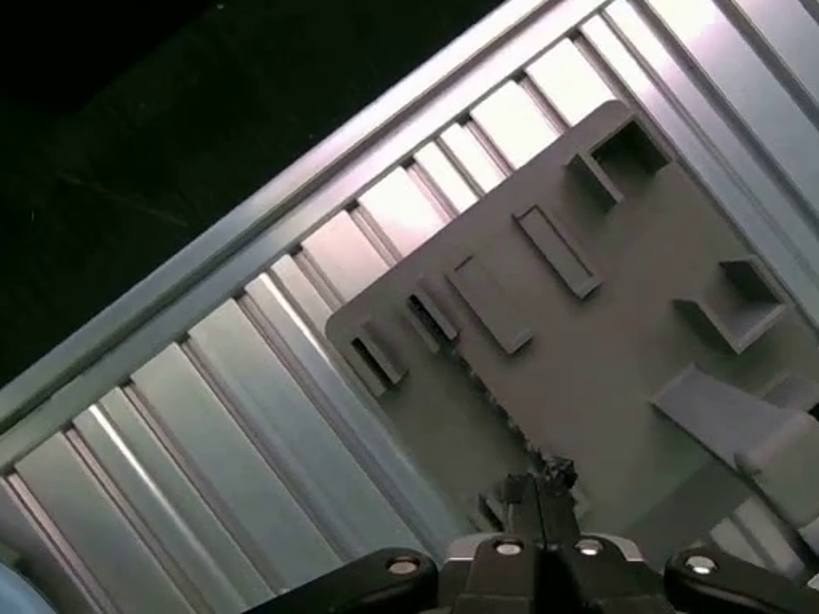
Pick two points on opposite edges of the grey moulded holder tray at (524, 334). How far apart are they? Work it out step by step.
Actual size ≈ 21.7 cm
Edges: (469, 209), (713, 523)
Size in pixels = √((713 − 469)² + (523 − 209)²) = 398 px
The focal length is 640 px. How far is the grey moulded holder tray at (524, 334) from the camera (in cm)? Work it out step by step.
Distance from the camera = focal length × actual size / size in pixels = 640 × 21.7 / 398 = 34.9 cm
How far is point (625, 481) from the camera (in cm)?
34.2
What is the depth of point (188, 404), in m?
0.35
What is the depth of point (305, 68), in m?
1.17
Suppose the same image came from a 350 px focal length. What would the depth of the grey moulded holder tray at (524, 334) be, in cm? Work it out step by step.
Distance from the camera = focal length × actual size / size in pixels = 350 × 21.7 / 398 = 19.1 cm
